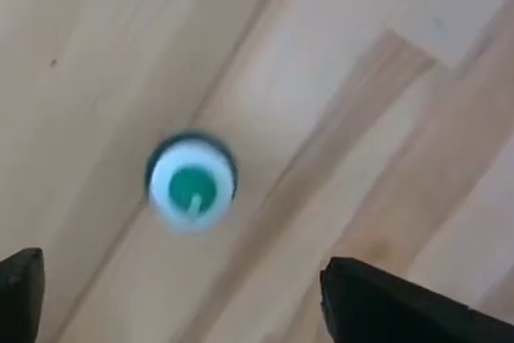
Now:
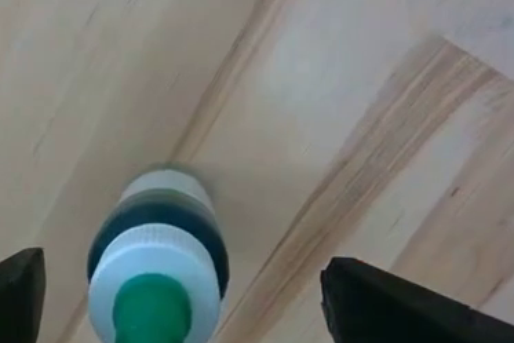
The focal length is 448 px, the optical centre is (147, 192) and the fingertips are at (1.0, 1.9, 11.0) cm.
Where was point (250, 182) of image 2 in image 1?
[250, 143]
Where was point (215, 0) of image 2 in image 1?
[225, 4]
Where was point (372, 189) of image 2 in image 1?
[343, 149]
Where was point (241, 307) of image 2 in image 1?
[243, 239]
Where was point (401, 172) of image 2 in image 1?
[364, 136]
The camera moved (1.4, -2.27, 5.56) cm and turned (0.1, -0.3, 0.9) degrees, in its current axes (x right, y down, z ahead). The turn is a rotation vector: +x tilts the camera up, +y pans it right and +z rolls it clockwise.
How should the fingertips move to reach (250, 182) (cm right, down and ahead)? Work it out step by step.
Same point in image 1: (250, 143)
Lens distortion: small
Corrected for the turn = (250, 143) rotated by (-0.1, 0.3, -0.9) degrees = (252, 142)
Parallax in y = 142 - 182 = -40 px
Pixels from centre = 142 - 192 = -50 px
Depth = (focal length × move down - pixels from centre × move ahead) / parallax = (448 × (-2.27) - (-50) × 5.56) / (-40) = (-1016.96 - (-278)) / (-40) = -738.96 / (-40) = 18.5 cm
Right of the camera = (x - centre x) × depth / focal length = (250 - 147) × 18.5 / 448 = 4.3 cm
Down from the camera = (y - centre y) × depth / focal length = (182 - 192) × 18.5 / 448 = -0.4 cm
From the fingertips = (right, down, depth) - fingertips = (4.3, -0.4, 18.5) - (1.0, 1.9, 11.0) = (3.3, -2.3, 7.5) cm
Between the fingers? no
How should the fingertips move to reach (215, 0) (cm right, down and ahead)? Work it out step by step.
Same point in image 1: (225, 4)
Lens distortion: small, but the point shifts too little to triangulate reliably
Estimated depth ≈ 16.6 cm
Right of the camera = (x - centre x) × depth / focal length = (215 - 147) × 16.6 / 448 = 2.5 cm
Down from the camera = (y - centre y) × depth / focal length = (0 - 192) × 16.6 / 448 = -7.1 cm
From the fingertips = (right, down, depth) - fingertips = (2.5, -7.1, 16.6) - (1.0, 1.9, 11.0) = (1.5, -9.0, 5.6) cm
Between the fingers? no
